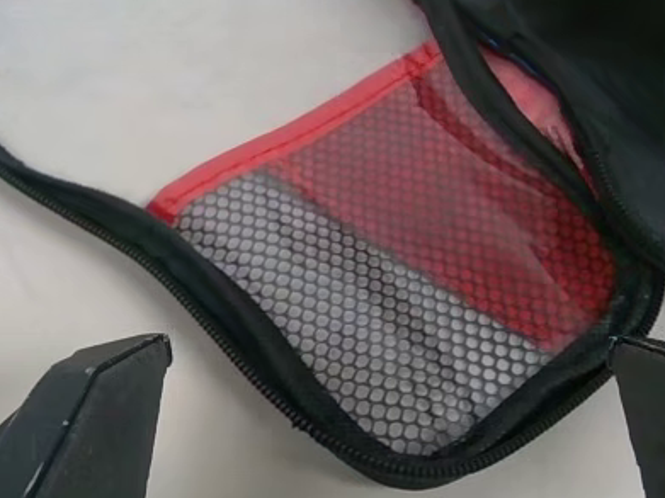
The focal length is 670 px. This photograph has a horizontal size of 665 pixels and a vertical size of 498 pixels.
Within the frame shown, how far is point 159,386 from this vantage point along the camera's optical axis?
0.321 ft

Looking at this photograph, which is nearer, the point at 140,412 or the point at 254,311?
the point at 140,412

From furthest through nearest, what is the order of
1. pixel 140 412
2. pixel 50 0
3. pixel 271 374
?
pixel 50 0
pixel 271 374
pixel 140 412

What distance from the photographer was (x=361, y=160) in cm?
18.6

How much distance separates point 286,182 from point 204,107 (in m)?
0.03

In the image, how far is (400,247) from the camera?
0.560 feet

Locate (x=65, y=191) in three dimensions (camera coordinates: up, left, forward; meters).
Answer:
(0.014, 0.063, 0.162)

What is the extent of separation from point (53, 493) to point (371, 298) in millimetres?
106

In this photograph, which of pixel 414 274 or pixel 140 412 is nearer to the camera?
pixel 140 412

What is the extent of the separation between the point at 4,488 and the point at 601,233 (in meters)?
0.16

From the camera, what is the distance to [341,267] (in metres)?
0.17

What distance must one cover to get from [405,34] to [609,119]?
68 millimetres

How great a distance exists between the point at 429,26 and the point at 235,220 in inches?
3.91

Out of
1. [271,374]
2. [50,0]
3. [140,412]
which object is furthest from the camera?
[50,0]

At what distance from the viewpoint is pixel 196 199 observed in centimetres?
16.9

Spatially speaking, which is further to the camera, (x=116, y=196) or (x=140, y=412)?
(x=116, y=196)

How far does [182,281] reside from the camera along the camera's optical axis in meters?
0.15

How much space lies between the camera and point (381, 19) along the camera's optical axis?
221mm

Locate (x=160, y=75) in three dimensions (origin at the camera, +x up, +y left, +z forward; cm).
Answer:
(4.8, 4.7, 19.2)

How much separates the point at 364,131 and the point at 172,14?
0.07 meters

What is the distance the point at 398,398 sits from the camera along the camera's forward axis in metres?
0.15

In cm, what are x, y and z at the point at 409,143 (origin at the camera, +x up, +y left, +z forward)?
(2.9, -2.1, 19.3)

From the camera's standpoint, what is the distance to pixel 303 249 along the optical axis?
166 millimetres
